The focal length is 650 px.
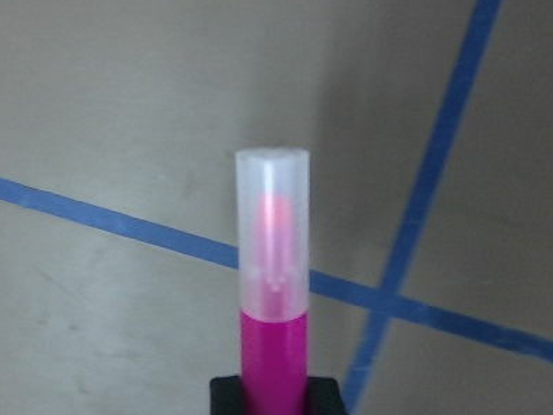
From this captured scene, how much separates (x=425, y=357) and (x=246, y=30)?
0.167 m

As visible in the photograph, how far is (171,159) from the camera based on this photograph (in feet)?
0.936

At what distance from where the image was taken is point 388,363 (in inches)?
11.98

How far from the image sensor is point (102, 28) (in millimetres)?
274

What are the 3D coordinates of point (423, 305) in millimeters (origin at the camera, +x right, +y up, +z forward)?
(66, -44, 298)

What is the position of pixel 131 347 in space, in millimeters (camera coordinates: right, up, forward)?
(-68, -66, 302)

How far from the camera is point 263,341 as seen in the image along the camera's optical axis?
0.495ft

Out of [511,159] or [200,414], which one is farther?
[200,414]

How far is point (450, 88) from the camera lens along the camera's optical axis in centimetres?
28.0

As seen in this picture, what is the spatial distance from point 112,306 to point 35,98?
0.101 m

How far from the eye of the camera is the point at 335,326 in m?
0.300

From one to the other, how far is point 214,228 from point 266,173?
0.151 meters

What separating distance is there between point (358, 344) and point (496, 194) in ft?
0.296

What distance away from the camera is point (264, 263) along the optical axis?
0.147 metres

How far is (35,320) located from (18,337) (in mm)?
12

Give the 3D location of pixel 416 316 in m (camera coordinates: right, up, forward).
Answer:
(0.063, -0.049, 0.299)

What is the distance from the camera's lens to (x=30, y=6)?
27.2cm

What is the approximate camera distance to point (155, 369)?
30.4cm

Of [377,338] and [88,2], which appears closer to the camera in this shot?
[88,2]

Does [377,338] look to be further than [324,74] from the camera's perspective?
Yes

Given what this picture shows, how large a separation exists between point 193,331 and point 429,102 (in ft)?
0.482
